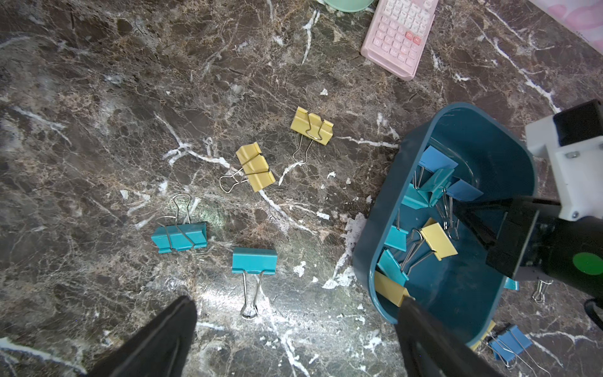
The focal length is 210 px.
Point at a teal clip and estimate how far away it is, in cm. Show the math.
Location: (181, 237)
Endpoints: (174, 196), (181, 250)
Span in pixels = sqrt((181 - 174)^2 + (250 - 196)^2) = 54 px
Actual span: about 5.8 cm
Distance from the camera = focal length * actual span / span in pixels = 210 * 5.8 / 54 = 22.6 cm
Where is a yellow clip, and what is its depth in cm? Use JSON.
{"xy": [388, 288], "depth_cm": 24.5}
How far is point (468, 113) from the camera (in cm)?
24.2
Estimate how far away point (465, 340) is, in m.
0.23
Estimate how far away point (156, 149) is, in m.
0.24
